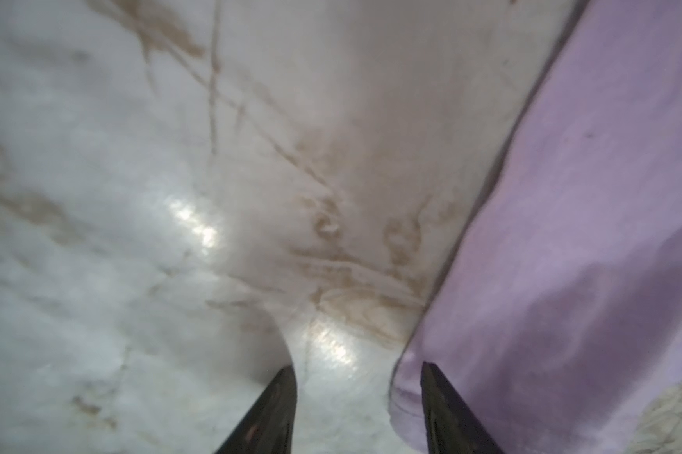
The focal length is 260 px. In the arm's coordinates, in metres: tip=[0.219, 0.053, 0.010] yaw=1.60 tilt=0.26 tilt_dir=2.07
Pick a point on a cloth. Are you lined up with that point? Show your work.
Cloth: pixel (613, 155)
Going straight down, the gripper lands at: (351, 369)
Error right in the image ~ 0.093 m
Error up in the image ~ 0.072 m
Image right, in the arm's axes = (cos(yaw), sin(yaw)) = (cos(1.60), sin(1.60)) = (-0.029, 1.000)
Image up, in the arm's axes = (-sin(yaw), cos(yaw)) = (-1.000, -0.029)
Move = error right * image right + error up * image up = 0.093 * (-0.029, 1.000) + 0.072 * (-1.000, -0.029) = (-0.075, 0.091) m
Target = tip + move = (0.219, 0.053) + (-0.075, 0.091) = (0.144, 0.144) m
Distance to move = sqrt((-0.075)**2 + 0.091**2) = 0.118 m
Lined up (within 0.02 m)? 0.118 >= 0.02, so no
